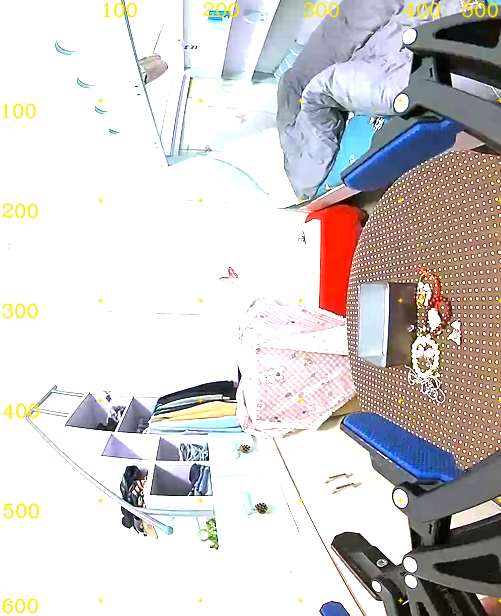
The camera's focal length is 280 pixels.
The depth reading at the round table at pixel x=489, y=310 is 254mm.
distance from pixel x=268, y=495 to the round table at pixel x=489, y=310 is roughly 1046mm
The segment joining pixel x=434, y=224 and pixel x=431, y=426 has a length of 325mm.
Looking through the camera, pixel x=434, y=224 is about 352mm away.
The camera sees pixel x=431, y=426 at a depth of 346mm.
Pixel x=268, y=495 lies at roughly 936mm from the camera.
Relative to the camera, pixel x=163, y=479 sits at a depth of 1113mm.
